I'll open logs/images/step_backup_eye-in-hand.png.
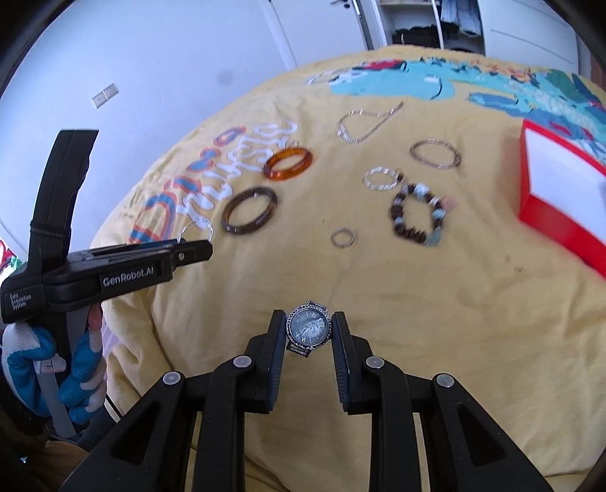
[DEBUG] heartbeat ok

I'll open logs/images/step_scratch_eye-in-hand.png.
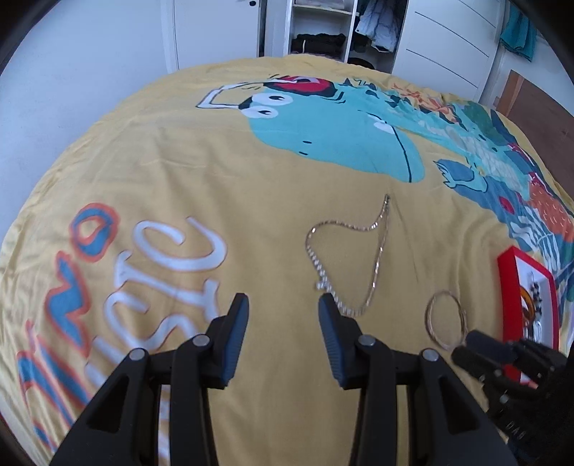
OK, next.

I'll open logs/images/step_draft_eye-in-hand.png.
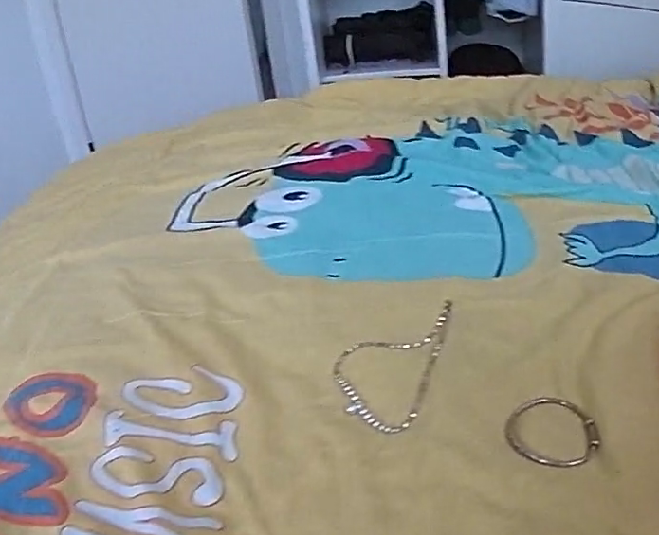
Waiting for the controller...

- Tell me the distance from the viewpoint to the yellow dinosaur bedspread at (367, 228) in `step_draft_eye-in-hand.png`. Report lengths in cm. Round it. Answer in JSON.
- {"estimate_cm": 69}
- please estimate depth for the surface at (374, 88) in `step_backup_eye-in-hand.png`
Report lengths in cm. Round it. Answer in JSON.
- {"estimate_cm": 42}
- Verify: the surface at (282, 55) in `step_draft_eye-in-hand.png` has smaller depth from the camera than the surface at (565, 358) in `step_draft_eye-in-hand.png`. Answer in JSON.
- {"estimate": false}
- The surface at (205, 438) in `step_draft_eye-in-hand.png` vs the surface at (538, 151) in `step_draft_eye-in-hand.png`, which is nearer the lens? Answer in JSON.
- {"estimate": "surface at (205, 438) in `step_draft_eye-in-hand.png`"}
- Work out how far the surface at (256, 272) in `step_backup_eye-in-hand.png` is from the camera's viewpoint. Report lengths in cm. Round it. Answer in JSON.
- {"estimate_cm": 22}
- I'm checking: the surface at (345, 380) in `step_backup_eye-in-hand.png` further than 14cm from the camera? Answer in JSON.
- {"estimate": false}
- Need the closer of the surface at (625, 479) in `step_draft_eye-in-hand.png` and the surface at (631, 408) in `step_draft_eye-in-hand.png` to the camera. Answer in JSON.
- {"estimate": "surface at (625, 479) in `step_draft_eye-in-hand.png`"}
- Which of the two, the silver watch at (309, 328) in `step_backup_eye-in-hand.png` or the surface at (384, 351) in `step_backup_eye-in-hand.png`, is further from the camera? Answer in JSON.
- {"estimate": "surface at (384, 351) in `step_backup_eye-in-hand.png`"}
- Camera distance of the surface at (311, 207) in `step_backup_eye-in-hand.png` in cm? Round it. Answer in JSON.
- {"estimate_cm": 25}
